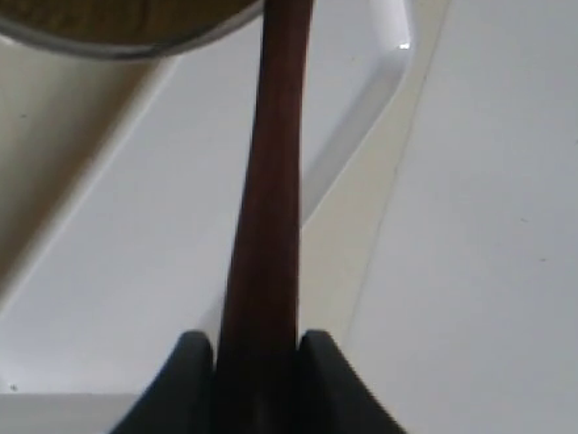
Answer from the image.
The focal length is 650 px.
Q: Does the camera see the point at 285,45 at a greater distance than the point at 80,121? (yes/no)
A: No
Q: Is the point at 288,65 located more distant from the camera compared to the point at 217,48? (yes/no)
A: No
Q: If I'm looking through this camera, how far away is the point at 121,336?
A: Roughly 279 mm from the viewpoint.
